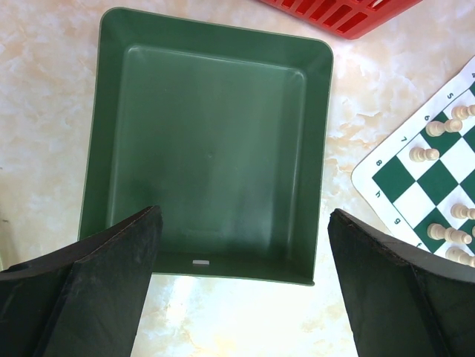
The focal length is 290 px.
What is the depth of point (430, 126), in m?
0.306
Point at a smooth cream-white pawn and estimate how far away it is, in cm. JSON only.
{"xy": [418, 154], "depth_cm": 30.2}
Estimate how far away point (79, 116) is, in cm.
26.7
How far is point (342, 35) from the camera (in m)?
0.280
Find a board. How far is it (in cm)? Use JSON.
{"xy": [413, 195], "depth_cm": 30.9}
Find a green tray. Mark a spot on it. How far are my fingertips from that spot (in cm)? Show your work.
Where the fingertips would meet: pixel (243, 216), depth ≈ 14.9 cm
Green tray: pixel (210, 111), depth ≈ 28.2 cm
Forward = object depth - fingertip depth = 28.2 - 14.9 = 13.3 cm
Right of the fingertips ≈ -3.1 cm
Down from the fingertips ≈ -8.4 cm
Total distance = √(forward² + right² + down²) = √(13.3² + (-3.1)² + (-8.4)²) = 16.0 cm
